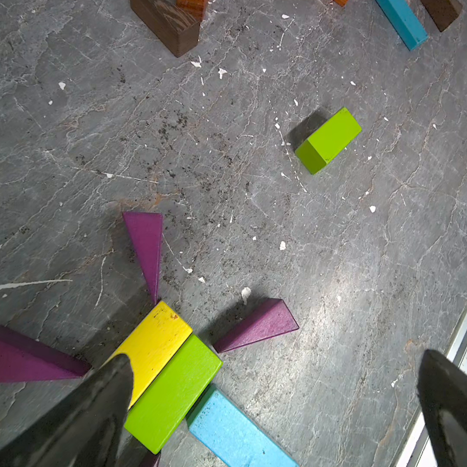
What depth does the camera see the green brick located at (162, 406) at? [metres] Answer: 0.180 m
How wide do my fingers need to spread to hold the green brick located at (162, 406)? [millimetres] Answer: 29 mm
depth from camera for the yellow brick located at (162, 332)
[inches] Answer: 7.5 in
